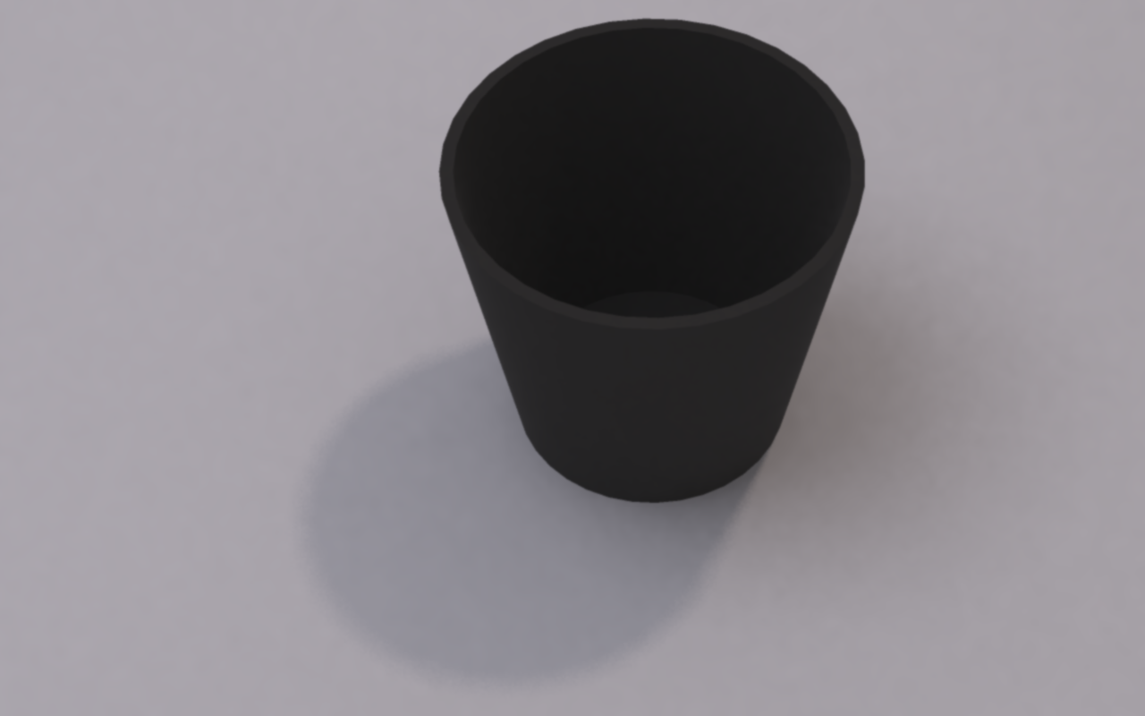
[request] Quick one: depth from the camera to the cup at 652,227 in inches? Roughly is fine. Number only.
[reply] 24
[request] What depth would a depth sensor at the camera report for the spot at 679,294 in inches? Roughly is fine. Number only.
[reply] 24
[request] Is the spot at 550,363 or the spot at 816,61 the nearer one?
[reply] spot at 550,363
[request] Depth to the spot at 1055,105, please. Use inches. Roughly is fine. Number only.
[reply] 26
